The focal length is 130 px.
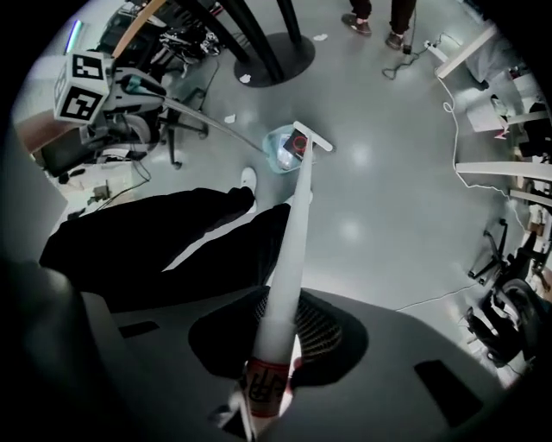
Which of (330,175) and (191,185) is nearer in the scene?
(330,175)

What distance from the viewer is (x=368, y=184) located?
62.0 centimetres

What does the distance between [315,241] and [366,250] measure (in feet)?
1.09

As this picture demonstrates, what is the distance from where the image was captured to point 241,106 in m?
0.69

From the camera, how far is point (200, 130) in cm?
74.7

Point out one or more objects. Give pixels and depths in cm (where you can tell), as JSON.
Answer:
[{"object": "dustpan", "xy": [279, 149], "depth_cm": 69.6}, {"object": "white broom handle", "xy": [287, 258]}]

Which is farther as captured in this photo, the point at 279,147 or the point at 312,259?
the point at 312,259

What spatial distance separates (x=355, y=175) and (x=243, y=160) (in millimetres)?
684

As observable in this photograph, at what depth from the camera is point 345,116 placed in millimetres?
552

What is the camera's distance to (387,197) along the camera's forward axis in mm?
603

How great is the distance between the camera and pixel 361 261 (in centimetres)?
74.5

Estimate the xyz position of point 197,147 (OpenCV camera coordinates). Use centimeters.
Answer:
(-64.1, -59.0, 86.6)

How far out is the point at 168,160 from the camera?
3.299 feet

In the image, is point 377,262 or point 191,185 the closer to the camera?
point 377,262

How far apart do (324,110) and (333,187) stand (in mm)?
447

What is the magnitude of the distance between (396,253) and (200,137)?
1.57 m

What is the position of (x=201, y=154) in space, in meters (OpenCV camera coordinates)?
(-0.603, -0.518, 0.875)

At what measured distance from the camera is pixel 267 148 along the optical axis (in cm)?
67.4
